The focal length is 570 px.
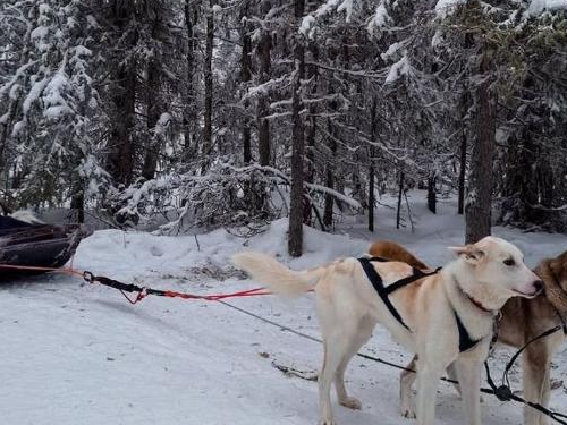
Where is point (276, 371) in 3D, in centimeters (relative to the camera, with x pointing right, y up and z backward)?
(-7, -155, -556)

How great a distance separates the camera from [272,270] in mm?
4678

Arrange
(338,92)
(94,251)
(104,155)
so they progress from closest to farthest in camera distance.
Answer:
(94,251) < (338,92) < (104,155)

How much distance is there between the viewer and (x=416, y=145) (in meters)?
14.5

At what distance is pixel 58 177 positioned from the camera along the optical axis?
46.0 feet

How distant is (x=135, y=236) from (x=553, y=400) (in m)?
7.67

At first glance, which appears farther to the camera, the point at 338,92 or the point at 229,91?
the point at 229,91

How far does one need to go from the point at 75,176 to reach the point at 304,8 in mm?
7011

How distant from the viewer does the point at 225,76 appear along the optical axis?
61.9 feet

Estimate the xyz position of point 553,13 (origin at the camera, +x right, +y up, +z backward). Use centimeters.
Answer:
(312, 230, -645)

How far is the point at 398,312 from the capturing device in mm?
4142

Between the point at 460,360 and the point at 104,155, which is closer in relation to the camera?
the point at 460,360

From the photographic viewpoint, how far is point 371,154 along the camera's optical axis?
46.0 ft

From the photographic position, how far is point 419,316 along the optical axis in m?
3.97

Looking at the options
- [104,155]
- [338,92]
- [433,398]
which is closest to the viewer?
[433,398]

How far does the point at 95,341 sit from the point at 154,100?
11705 mm

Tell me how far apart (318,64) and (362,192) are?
6.17 meters

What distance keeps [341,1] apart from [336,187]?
7843mm

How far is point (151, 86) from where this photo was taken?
15561 millimetres

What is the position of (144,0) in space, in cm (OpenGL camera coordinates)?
(-344, 528, -1465)

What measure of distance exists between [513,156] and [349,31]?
511cm

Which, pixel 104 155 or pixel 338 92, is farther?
pixel 104 155

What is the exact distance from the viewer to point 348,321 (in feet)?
14.1
